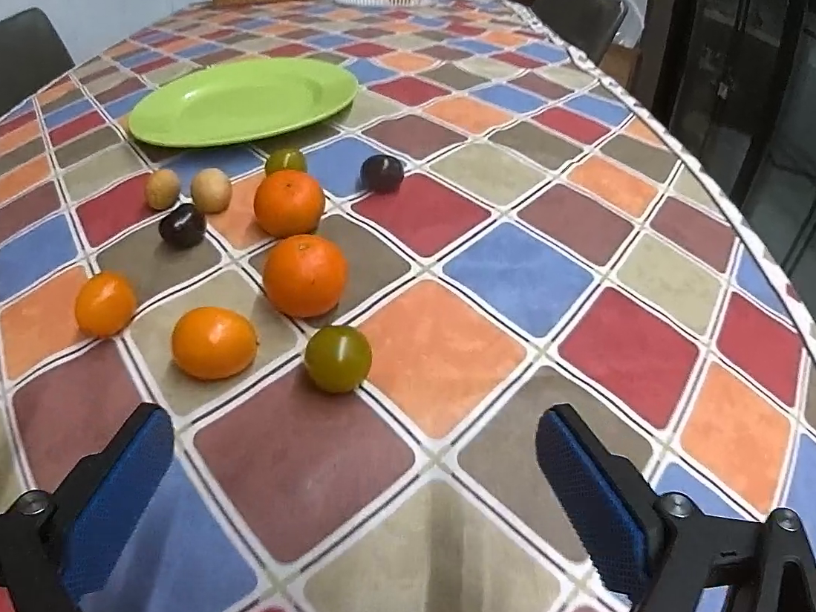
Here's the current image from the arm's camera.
Which of the small yellow fruit seen at (164, 184) and the green plate seen at (246, 100) is the camera farther from?
Answer: green plate
Across, is the green fruit seen at (338, 358) bigger than 2 in?
Answer: nope
Report the depth value at the green fruit seen at (338, 358). Answer in inches. Number only.
Answer: 7.0
